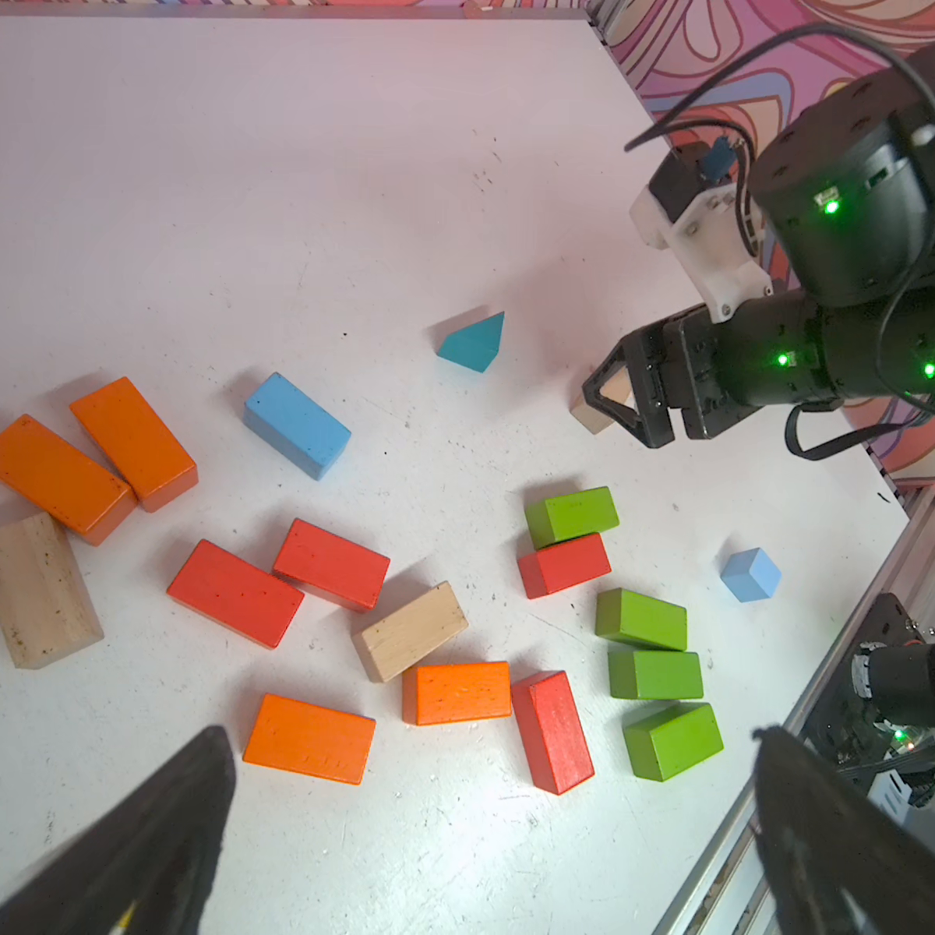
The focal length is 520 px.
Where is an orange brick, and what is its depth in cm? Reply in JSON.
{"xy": [33, 462], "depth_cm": 25.0}
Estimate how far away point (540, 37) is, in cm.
61.1
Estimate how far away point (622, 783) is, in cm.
35.4
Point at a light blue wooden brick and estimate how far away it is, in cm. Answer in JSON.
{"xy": [288, 420], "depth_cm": 31.6}
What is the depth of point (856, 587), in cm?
52.7
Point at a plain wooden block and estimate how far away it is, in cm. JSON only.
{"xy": [23, 553], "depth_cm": 23.7}
